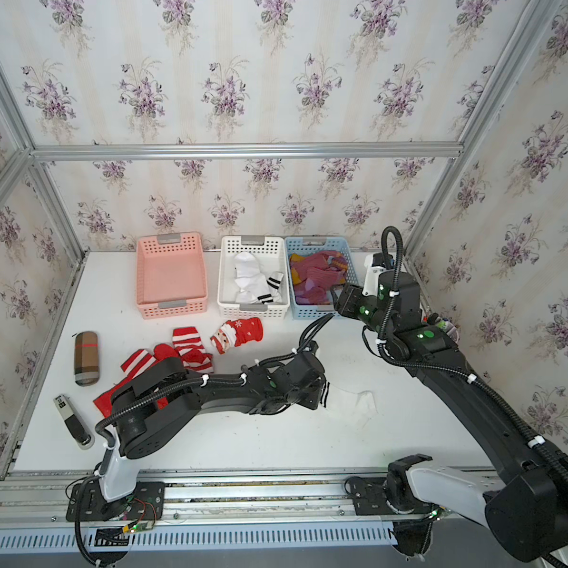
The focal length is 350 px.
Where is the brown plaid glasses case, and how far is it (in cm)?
(86, 369), 90.8 cm
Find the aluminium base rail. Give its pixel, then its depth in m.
(194, 499), 0.755 m
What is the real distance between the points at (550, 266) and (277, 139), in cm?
71.0
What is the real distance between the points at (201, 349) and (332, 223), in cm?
62.6
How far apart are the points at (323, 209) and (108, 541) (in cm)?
104.7
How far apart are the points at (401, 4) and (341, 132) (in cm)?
28.6
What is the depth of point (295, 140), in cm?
98.1
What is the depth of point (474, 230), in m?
0.95
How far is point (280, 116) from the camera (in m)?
0.93
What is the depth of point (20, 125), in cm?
87.8
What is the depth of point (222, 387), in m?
0.55
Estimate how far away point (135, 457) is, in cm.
48.6
